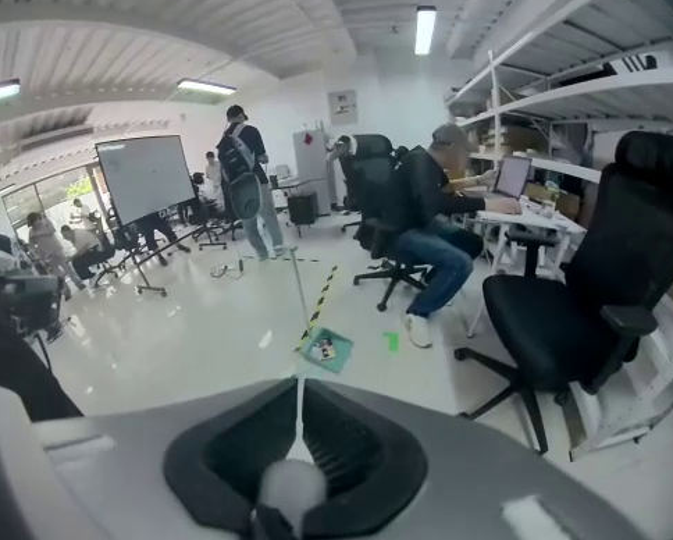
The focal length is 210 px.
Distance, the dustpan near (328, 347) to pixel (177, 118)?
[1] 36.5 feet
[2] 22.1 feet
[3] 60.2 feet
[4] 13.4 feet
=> 2
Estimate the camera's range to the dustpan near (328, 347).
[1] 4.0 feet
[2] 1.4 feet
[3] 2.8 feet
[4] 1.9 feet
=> 1
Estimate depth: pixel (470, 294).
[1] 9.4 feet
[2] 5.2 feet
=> 2
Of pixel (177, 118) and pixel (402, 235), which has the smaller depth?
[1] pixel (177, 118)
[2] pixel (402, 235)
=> 2
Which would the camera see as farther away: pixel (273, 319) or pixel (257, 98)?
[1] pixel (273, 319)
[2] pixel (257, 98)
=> 2
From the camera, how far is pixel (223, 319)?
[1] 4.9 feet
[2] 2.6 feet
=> 1
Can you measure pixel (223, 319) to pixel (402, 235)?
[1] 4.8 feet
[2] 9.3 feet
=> 1
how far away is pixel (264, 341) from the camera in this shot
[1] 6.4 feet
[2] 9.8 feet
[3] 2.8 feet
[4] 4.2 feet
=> 4
